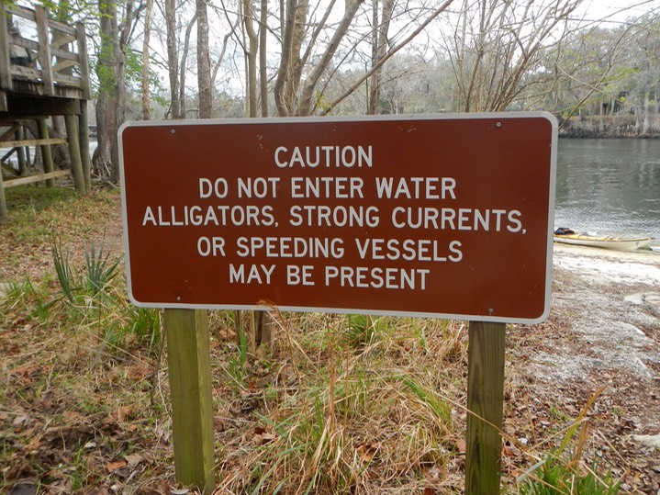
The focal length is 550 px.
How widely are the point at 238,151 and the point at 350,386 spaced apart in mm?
1488

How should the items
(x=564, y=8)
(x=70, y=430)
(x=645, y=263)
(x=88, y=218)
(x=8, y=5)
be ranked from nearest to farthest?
(x=70, y=430) < (x=564, y=8) < (x=8, y=5) < (x=88, y=218) < (x=645, y=263)

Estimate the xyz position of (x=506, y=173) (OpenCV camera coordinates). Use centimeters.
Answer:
(52, -22, 162)

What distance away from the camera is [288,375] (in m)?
3.28

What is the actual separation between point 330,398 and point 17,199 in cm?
1115

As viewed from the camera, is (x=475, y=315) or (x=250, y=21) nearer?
(x=475, y=315)

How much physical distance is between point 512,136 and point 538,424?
193cm

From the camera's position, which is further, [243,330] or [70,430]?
[243,330]

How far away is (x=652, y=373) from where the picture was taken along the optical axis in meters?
3.75

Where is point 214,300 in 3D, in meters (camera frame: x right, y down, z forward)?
(-0.39, 0.18, 1.86)

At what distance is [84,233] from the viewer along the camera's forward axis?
28.1 ft

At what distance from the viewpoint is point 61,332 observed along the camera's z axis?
3682 millimetres

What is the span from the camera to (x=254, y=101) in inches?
152

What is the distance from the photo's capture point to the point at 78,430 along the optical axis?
259 centimetres

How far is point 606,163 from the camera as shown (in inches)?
1439

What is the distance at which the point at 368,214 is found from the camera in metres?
1.72

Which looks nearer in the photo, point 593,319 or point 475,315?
point 475,315

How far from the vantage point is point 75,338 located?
3.49m

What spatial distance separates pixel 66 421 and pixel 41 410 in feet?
0.75

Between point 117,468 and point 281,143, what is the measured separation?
5.30ft

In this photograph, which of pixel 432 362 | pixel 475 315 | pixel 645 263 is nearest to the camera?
pixel 475 315

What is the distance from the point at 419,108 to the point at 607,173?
11940 millimetres

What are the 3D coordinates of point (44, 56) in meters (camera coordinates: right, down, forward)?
(-4.83, -3.23, 9.24)
